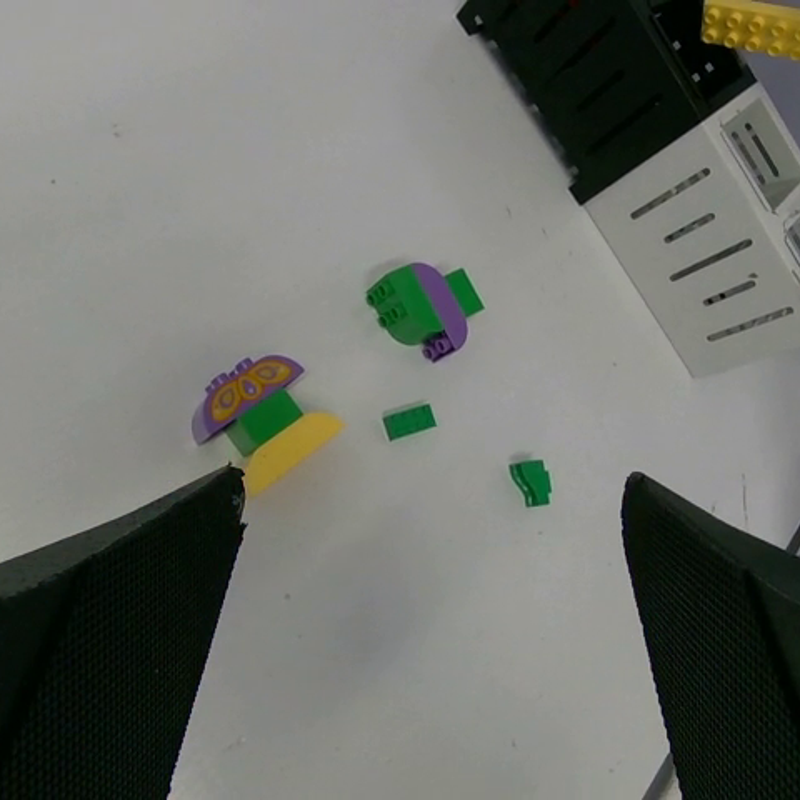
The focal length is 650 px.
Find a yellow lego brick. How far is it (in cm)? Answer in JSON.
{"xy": [770, 29], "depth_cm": 44.7}
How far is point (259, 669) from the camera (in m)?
0.346
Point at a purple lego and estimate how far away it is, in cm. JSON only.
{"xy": [237, 390], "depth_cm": 34.2}
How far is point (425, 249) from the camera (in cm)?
46.8
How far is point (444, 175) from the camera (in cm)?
49.2
